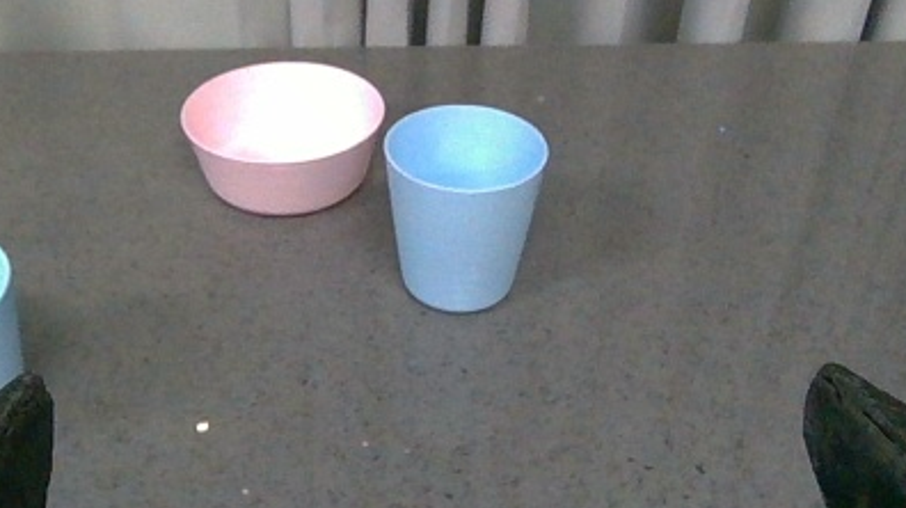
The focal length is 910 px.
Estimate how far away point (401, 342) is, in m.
0.439
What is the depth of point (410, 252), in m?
0.443
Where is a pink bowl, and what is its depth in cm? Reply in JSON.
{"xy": [282, 131], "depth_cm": 59.5}
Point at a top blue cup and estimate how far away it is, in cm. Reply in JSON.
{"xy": [465, 165], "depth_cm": 46.7}
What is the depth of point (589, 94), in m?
0.652
